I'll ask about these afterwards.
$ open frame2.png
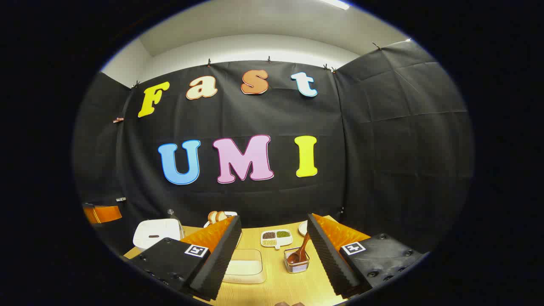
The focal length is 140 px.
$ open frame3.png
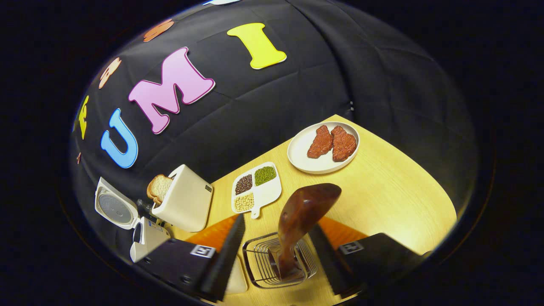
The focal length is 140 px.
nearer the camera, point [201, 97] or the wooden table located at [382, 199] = the wooden table located at [382, 199]
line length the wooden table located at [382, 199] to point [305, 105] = 53.9 centimeters
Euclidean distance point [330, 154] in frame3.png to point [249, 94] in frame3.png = 39.1 centimeters
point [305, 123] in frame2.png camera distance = 92.7 centimeters
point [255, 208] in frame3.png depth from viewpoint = 30.2 centimeters
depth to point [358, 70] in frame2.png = 76.0 centimeters
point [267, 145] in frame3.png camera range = 62.6 centimeters
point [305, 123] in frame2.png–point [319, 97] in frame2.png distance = 32.9 centimeters
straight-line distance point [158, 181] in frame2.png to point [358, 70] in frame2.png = 182.4 centimeters
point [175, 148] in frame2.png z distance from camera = 70.3 centimeters
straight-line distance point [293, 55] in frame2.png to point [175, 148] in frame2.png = 136.7 centimeters
